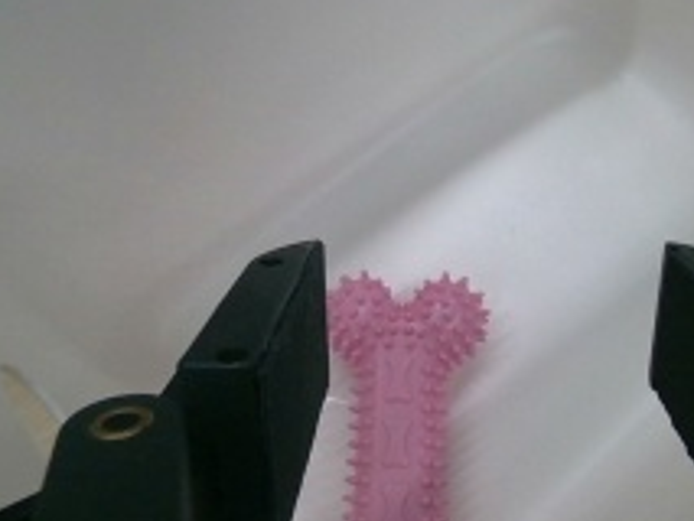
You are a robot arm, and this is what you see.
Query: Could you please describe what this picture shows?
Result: The picture shows a pink, bone-shaped toy with small spikes lying in a smooth white container or basin, viewed between the dark fingers of a gripper.
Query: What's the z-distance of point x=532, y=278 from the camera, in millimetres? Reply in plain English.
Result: The range from the camera to point x=532, y=278 is 266 mm.
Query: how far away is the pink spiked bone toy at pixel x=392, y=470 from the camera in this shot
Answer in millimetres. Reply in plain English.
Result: The pink spiked bone toy at pixel x=392, y=470 is at a depth of 221 mm.
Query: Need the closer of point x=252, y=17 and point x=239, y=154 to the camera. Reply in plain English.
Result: Looking at point x=252, y=17 and point x=239, y=154, what sits nearer the lens is point x=252, y=17.
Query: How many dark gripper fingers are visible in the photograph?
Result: There are two dark gripper fingers visible.
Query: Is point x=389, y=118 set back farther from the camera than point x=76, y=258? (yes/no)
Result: yes
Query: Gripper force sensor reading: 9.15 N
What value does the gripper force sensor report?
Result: 9.15 N
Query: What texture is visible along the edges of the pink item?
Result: Short, pointed spikes
